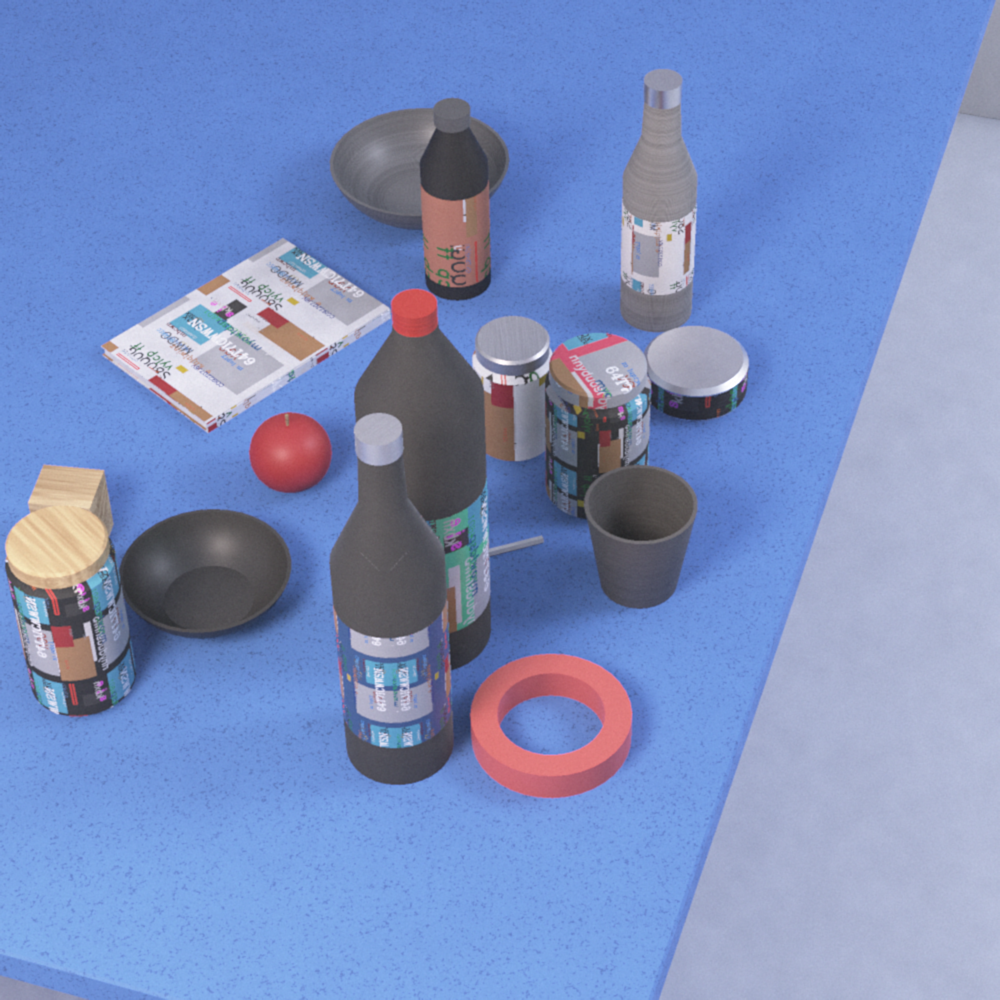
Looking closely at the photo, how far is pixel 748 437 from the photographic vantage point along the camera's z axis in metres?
2.018

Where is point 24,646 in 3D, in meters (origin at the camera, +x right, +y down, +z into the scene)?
(-0.334, 0.103, 1.786)

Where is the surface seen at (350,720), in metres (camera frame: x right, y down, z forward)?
(-0.103, 0.151, 1.746)

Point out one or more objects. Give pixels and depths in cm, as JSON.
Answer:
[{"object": "jar", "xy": [70, 610], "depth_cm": 173.7}, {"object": "book", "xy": [245, 334], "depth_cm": 210.4}]

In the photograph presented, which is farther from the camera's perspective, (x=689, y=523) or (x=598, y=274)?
(x=598, y=274)

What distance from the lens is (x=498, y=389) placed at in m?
1.945

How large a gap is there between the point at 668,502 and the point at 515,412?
151mm

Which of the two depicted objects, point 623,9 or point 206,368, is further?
point 623,9

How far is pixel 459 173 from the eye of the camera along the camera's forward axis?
81.03 inches

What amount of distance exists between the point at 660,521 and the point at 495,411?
0.162 m

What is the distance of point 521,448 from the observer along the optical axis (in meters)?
1.986

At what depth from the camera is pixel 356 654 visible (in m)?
1.686

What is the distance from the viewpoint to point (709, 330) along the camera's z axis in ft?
6.754

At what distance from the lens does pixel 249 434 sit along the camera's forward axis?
2.031 meters

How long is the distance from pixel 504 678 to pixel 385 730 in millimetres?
116

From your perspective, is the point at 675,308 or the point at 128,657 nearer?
the point at 128,657

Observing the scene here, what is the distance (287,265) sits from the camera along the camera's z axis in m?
2.168

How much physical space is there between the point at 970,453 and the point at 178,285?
117.3 centimetres
